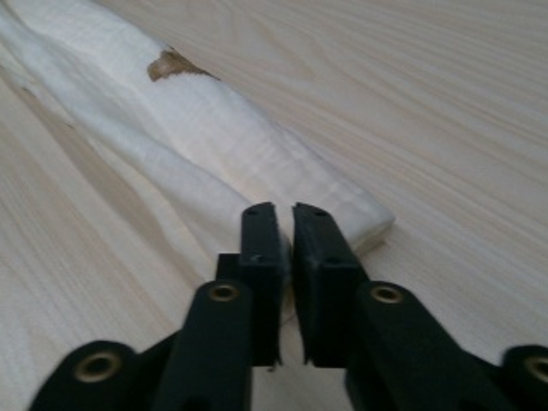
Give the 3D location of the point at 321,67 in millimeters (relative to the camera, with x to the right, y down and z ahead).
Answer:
(25, -73, 200)

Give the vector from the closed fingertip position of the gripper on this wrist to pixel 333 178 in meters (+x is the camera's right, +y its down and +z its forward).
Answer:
(0.019, -0.015, 0.012)

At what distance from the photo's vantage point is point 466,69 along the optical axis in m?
0.195

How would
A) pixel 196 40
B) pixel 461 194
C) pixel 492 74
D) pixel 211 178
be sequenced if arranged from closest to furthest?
pixel 211 178 < pixel 461 194 < pixel 492 74 < pixel 196 40

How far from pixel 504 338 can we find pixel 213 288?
10.5 cm

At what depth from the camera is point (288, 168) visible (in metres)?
0.127

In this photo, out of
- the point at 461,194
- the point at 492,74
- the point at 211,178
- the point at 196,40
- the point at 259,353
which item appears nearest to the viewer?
the point at 259,353

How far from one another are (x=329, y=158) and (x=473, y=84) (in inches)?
3.36

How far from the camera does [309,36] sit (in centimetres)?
21.5

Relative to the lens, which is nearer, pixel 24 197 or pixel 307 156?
pixel 307 156

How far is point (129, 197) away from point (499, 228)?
0.488 ft

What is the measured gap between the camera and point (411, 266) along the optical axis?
0.139 m

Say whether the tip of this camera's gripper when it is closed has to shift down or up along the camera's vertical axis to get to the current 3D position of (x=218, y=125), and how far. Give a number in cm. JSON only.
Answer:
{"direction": "up", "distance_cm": 3.8}

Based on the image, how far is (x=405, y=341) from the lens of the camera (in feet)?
0.189

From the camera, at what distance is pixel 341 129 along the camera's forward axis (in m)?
0.176

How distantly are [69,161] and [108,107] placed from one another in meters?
0.033

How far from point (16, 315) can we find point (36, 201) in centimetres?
5.2

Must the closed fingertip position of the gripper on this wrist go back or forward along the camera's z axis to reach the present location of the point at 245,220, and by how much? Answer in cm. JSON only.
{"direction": "back", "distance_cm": 2.2}

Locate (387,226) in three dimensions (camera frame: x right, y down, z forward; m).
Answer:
(0.041, 0.008, 0.137)

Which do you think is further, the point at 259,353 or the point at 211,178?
the point at 211,178

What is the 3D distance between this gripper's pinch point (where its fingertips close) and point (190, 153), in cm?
5.2

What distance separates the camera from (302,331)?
8.2 cm

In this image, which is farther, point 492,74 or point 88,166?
point 492,74

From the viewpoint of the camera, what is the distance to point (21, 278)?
0.139 meters

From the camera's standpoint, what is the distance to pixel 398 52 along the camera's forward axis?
20.5 cm

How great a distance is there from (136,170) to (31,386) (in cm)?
9.0

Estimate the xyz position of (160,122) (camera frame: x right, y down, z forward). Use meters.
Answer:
(-0.049, -0.036, 0.158)
